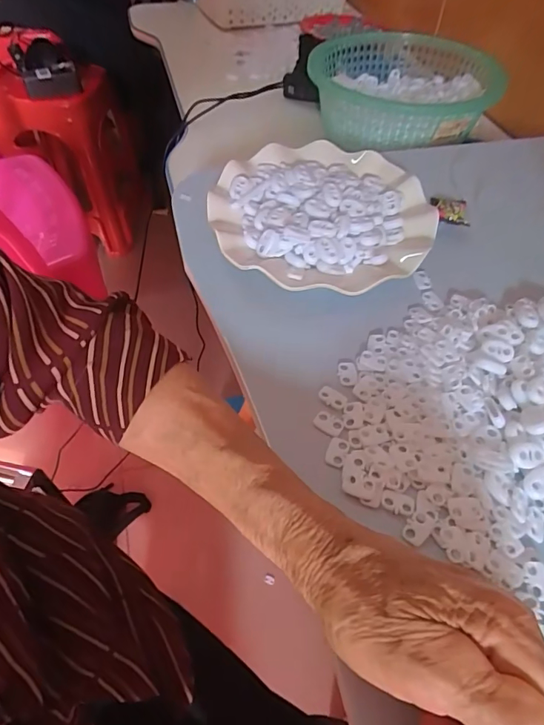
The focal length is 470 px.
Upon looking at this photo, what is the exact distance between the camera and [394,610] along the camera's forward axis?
0.546 feet

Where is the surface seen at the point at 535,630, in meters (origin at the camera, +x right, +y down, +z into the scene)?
(0.092, 0.094, 0.163)

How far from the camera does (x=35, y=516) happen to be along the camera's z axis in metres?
0.338

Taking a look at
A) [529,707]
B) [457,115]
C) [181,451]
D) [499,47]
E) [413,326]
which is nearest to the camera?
[529,707]

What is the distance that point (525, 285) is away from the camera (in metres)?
0.363

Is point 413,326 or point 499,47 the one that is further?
point 499,47

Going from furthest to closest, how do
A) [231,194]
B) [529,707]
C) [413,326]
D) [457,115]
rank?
[457,115] → [231,194] → [413,326] → [529,707]

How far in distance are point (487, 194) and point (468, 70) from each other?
0.266 metres

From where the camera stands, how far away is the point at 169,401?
253 mm

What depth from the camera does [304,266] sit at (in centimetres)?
35.4

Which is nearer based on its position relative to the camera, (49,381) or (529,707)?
(529,707)

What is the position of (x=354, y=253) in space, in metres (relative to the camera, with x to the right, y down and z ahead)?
(0.063, -0.082, 0.352)

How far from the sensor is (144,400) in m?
0.254

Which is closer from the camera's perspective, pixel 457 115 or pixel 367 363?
pixel 367 363

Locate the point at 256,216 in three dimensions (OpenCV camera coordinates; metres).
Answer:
(-0.012, -0.117, 0.373)

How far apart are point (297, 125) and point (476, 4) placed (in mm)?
473

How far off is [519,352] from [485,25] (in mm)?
949

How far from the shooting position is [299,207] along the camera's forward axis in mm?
376

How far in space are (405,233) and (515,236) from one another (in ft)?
0.419

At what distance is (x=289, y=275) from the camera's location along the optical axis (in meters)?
0.339

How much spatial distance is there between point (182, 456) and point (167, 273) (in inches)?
60.63

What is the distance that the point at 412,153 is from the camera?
470 millimetres

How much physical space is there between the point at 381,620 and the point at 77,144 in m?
1.473
